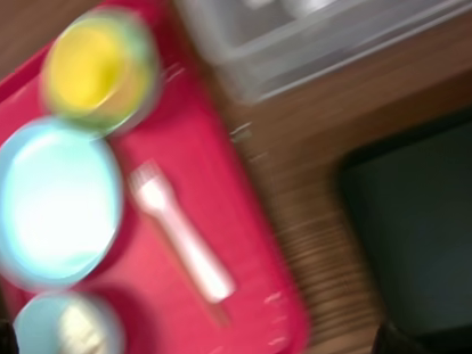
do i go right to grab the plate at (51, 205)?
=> no
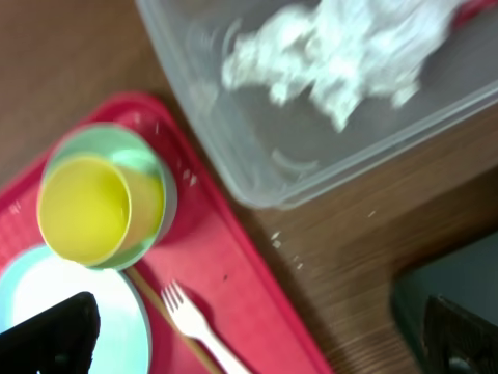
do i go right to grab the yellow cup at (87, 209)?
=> no
